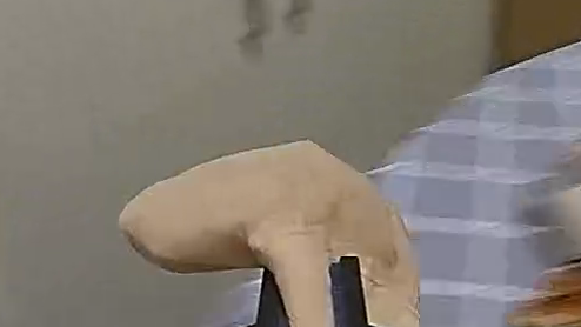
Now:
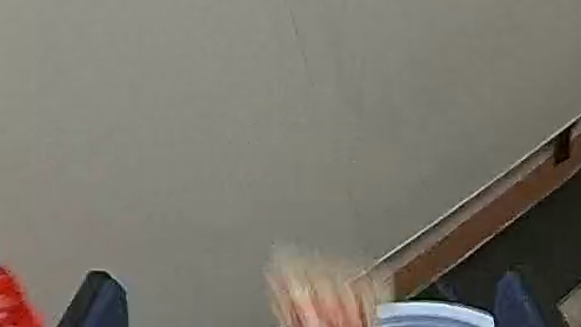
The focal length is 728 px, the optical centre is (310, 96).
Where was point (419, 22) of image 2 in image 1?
[108, 268]
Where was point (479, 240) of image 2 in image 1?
out of view
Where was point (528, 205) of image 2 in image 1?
out of view
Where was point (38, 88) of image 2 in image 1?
out of view
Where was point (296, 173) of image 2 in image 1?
out of view
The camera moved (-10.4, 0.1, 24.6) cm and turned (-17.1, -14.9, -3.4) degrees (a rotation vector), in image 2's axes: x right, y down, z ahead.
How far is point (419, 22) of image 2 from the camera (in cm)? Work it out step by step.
In image 1: (108, 268)
Lens distortion: too large to triangulate
Depth ≈ 57.2 cm
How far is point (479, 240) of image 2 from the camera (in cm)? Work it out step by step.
In image 1: out of view, so can't triangulate
Depth ≈ 82.2 cm
